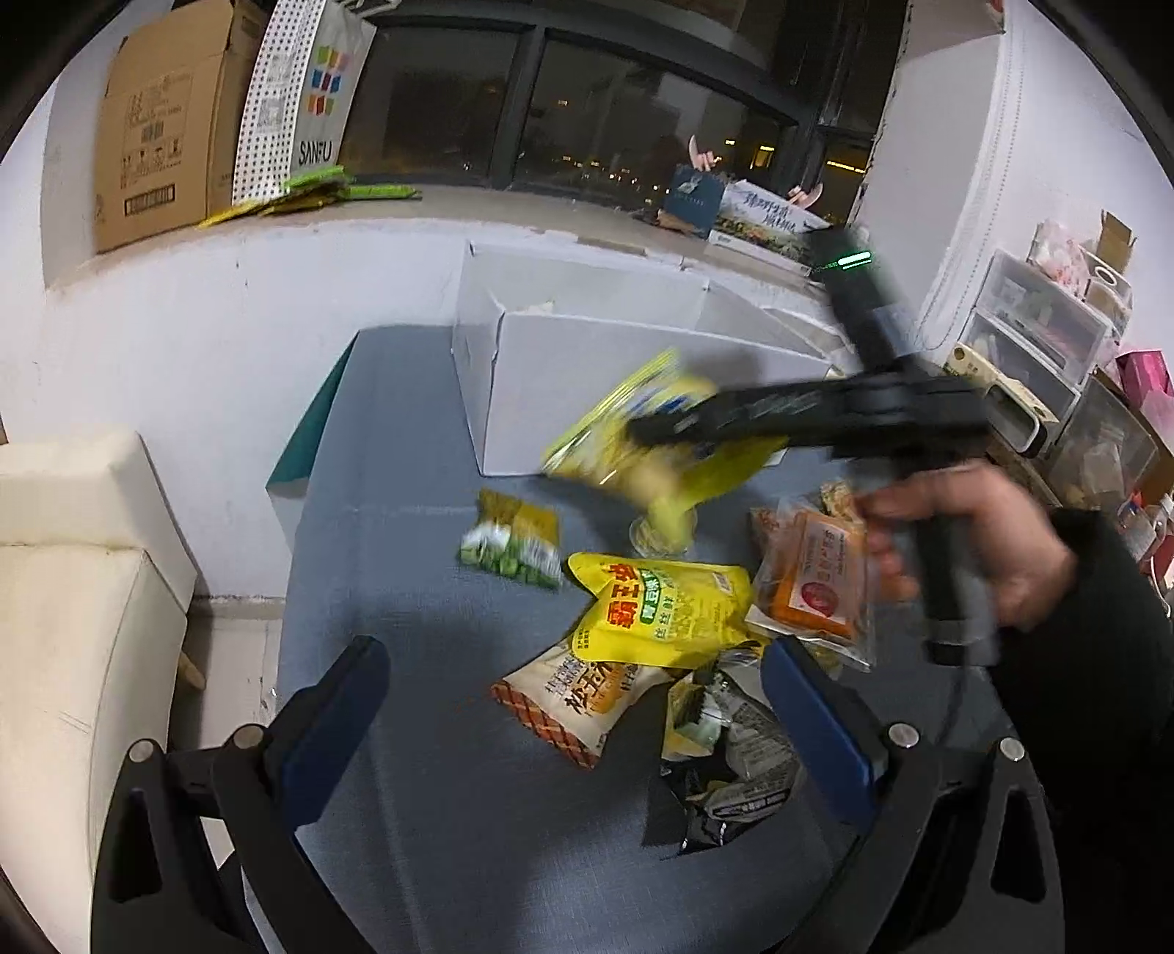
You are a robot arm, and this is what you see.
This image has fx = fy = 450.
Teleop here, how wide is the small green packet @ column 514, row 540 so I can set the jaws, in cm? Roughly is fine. approx. 5 cm
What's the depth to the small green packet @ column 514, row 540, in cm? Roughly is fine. approx. 24 cm
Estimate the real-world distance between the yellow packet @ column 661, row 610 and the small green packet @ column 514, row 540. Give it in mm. approx. 86 mm
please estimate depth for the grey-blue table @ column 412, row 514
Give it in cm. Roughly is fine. approx. 26 cm
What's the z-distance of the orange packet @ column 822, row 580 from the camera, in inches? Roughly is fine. approx. 10 in
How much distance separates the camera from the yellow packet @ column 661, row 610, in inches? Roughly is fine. approx. 9 in
